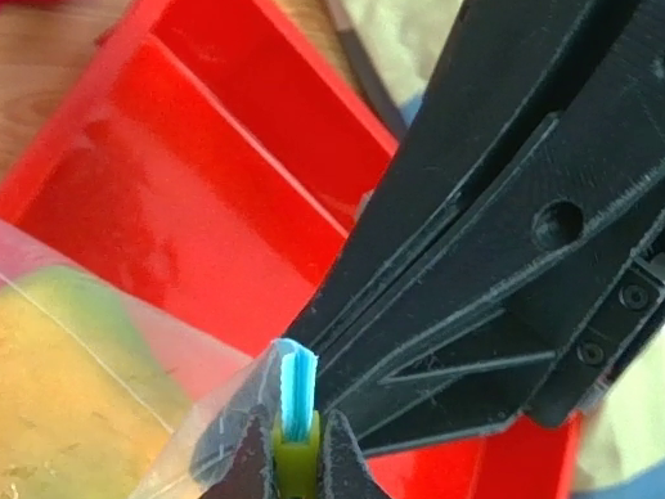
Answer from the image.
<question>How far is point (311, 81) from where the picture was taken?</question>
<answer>about 51.4 cm</answer>
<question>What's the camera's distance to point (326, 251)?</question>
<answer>about 58.7 cm</answer>
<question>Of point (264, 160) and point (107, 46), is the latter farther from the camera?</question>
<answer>no</answer>
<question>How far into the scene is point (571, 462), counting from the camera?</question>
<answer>about 60.8 cm</answer>
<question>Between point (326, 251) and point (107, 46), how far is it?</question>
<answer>about 23.5 cm</answer>
